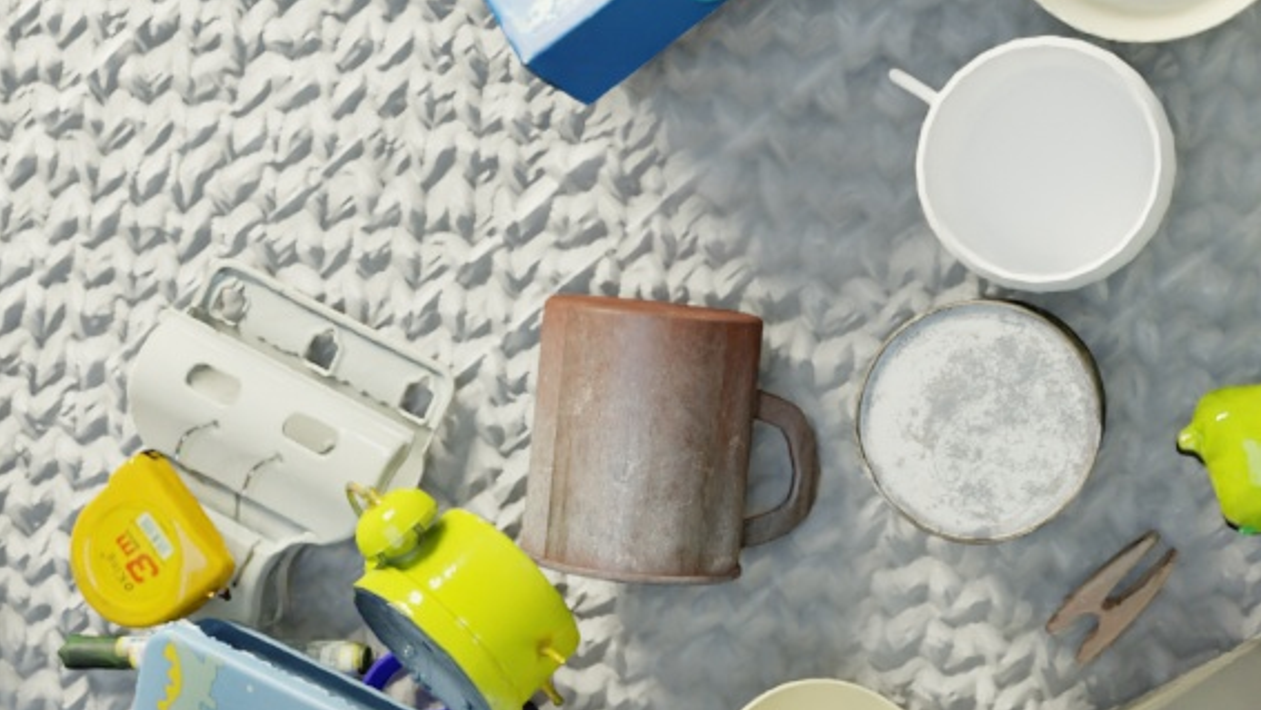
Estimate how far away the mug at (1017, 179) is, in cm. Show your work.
Endpoints: (913, 163), (1177, 165)
Real size ≈ 9.9 cm
Apparent size = √((1177 − 913)² + (165 − 163)²) = 264 px
Focal length ≈ 2040 px
Depth = focal length × real size ÷ apparent size = 2040 × 9.9 ÷ 264 = 76.5 cm
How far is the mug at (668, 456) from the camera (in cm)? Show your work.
Endpoints: (530, 444), (818, 444)
Real size ≈ 11.4 cm
Apparent size = 818 − 530 = 288 px
Depth = focal length × real size ÷ apparent size = 2040 × 11.4 ÷ 288 = 80.8 cm
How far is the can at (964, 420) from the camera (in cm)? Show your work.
Endpoints: (854, 420), (1105, 420)
Real size ≈ 9.6 cm
Apparent size = 1105 − 854 = 251 px
Depth = focal length × real size ÷ apparent size = 2040 × 9.6 ÷ 251 = 78.0 cm
